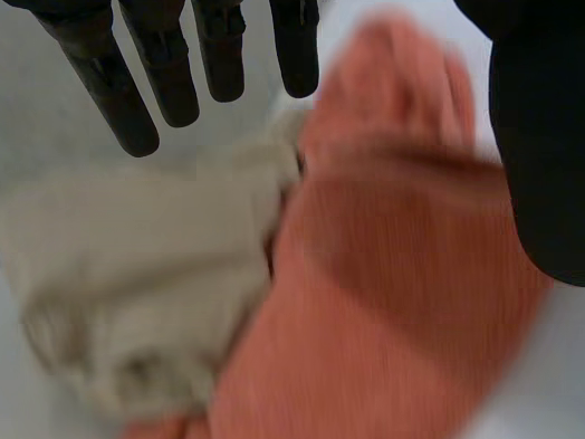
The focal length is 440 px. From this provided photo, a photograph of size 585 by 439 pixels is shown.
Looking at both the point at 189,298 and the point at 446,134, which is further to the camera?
the point at 189,298

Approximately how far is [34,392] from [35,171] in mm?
251

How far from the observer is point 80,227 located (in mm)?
298

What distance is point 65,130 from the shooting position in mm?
525

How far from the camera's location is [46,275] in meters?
0.280

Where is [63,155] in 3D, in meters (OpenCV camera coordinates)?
(-0.273, -0.076, 0.531)

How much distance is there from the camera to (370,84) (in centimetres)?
28.6

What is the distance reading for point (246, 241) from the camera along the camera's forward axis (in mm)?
312

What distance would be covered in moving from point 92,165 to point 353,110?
38.2 centimetres

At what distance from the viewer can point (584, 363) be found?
14.0 cm

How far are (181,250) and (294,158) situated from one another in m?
0.121

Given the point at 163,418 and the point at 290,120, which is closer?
the point at 163,418

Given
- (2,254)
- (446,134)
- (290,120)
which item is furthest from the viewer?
(290,120)

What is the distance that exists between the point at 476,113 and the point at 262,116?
394 mm

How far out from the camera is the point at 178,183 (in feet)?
1.117

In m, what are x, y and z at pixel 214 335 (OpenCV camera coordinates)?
(-0.051, 0.077, 0.287)

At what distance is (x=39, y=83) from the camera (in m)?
0.504

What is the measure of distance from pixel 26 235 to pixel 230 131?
0.338 metres

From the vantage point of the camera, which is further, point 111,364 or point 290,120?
point 290,120

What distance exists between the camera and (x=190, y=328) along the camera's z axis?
0.288 m

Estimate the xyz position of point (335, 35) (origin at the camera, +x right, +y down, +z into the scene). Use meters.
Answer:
(0.049, -0.207, 0.500)

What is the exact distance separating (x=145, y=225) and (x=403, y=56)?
0.201 metres

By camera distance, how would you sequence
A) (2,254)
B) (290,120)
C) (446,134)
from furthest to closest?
(290,120)
(2,254)
(446,134)
